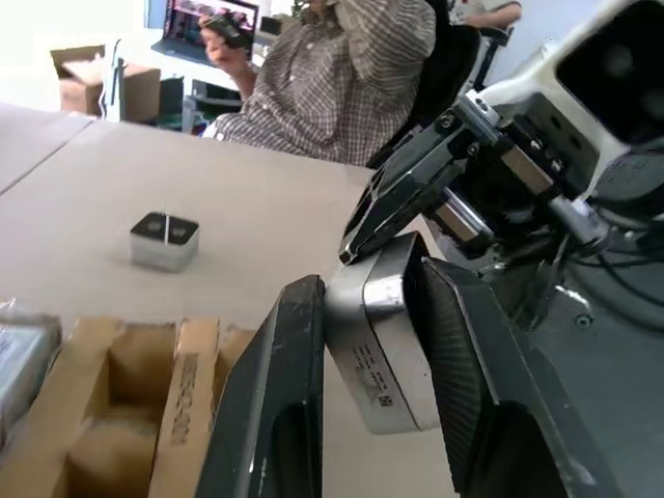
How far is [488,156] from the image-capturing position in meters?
0.137

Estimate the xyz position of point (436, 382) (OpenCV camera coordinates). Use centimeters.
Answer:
(2.1, 2.6, 8.1)

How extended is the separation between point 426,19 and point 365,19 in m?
0.114

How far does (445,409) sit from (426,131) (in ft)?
0.338

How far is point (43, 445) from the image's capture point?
12.7cm

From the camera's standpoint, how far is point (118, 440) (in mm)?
130

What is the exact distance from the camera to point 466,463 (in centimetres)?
6.4

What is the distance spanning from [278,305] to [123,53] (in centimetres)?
136.4

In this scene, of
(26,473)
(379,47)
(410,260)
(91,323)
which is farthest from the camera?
(379,47)

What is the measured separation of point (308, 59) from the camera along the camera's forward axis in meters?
0.862

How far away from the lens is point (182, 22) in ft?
4.091

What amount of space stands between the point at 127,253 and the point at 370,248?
0.236 metres

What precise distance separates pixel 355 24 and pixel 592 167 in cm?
71.9

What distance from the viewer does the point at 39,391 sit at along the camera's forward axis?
14.3cm

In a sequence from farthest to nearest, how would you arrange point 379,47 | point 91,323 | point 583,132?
point 379,47
point 91,323
point 583,132

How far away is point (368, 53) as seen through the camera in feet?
2.469

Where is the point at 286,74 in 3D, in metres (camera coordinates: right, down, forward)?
(-0.102, -0.398, 0.913)

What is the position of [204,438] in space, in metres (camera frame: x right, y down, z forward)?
(-0.044, 0.065, 0.142)

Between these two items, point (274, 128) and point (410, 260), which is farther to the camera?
point (274, 128)

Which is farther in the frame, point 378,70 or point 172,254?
point 378,70

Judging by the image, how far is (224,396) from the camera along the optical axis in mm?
63

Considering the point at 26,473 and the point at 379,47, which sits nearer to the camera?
the point at 26,473

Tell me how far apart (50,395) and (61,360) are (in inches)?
0.65
